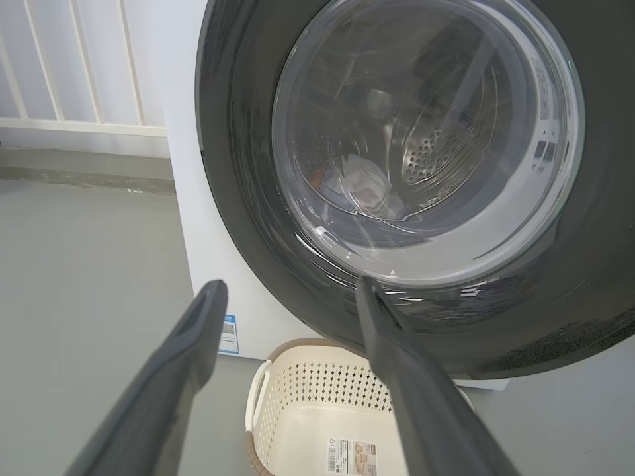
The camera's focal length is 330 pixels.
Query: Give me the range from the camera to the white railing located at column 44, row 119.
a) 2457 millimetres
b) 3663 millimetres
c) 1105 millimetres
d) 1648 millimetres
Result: c)
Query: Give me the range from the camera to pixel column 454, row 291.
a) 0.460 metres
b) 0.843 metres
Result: a)
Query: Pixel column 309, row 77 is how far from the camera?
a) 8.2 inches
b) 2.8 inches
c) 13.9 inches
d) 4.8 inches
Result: c)
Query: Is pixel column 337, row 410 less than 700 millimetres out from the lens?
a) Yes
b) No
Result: a)
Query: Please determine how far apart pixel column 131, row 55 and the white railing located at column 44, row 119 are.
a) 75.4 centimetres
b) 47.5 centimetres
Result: b)
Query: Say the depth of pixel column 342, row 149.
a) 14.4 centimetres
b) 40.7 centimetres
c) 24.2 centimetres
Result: b)
